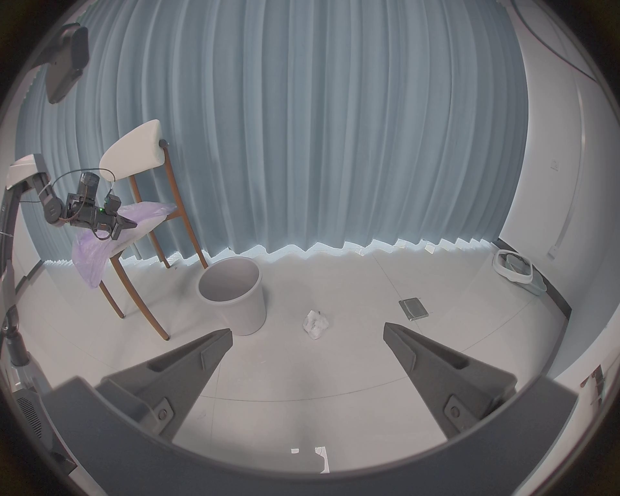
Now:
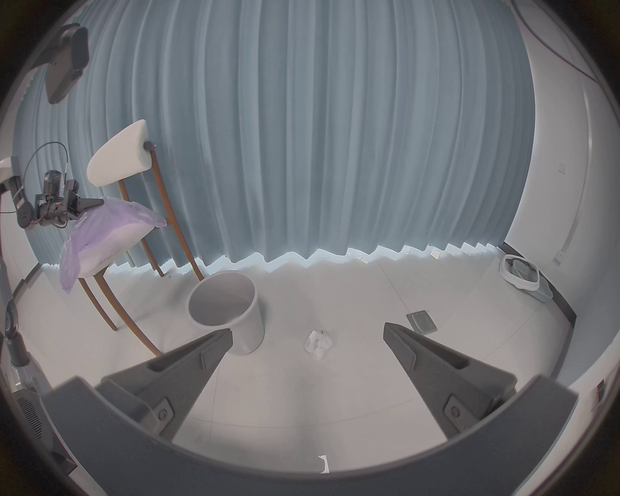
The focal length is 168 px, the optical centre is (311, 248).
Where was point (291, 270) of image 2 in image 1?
[291, 261]
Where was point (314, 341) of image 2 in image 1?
[312, 320]
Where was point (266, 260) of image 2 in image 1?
[268, 251]
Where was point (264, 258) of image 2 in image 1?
[266, 250]
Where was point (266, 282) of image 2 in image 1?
[268, 271]
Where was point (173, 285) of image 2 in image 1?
[179, 275]
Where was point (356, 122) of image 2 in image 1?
[350, 124]
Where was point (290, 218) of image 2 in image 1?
[291, 212]
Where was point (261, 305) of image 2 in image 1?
[263, 290]
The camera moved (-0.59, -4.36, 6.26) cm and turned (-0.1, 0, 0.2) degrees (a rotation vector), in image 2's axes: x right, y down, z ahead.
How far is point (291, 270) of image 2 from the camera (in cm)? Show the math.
Same point in image 1: (291, 261)
Lens distortion: small
Corrected for the turn = (291, 261) rotated by (0.1, 0, -0.2) degrees = (291, 261)
Shift in y = 261 - 270 = -9 px, too small to triangulate
Estimated depth: about 86.7 cm
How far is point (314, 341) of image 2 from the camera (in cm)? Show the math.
Same point in image 1: (312, 320)
Lens distortion: too large to triangulate
Estimated depth: about 50.0 cm
